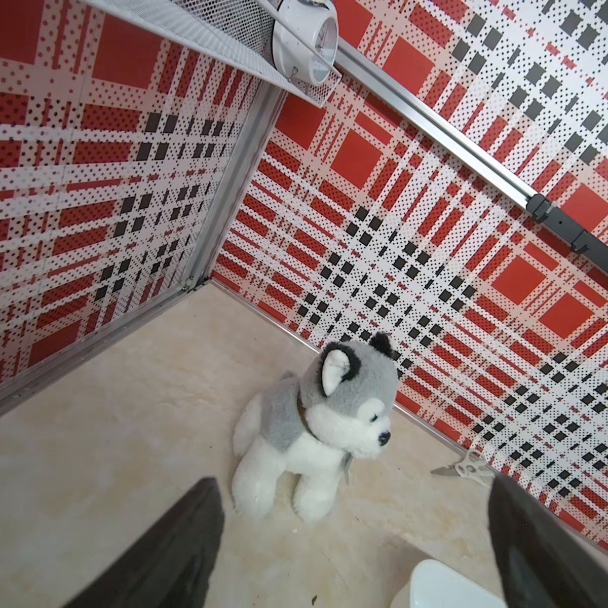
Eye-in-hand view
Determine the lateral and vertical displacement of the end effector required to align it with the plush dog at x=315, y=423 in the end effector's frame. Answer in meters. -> left by 0.039 meters and down by 0.183 meters
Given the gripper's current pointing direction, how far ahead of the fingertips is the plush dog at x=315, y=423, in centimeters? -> around 20.5 centimeters
